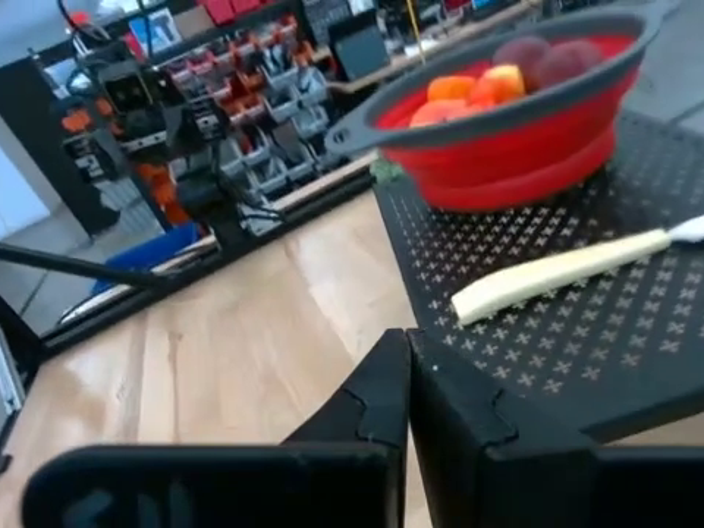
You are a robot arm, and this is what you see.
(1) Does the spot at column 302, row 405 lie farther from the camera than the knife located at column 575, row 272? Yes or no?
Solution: Yes
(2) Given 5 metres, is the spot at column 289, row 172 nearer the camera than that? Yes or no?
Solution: Yes
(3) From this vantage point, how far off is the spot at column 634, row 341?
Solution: 19.4 centimetres from the camera.
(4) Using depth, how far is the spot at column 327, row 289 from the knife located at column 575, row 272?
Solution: Somewhere around 39.9 centimetres.
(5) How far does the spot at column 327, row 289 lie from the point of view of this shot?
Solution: Roughly 60.3 centimetres from the viewpoint.
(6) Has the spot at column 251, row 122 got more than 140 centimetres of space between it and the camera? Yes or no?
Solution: Yes
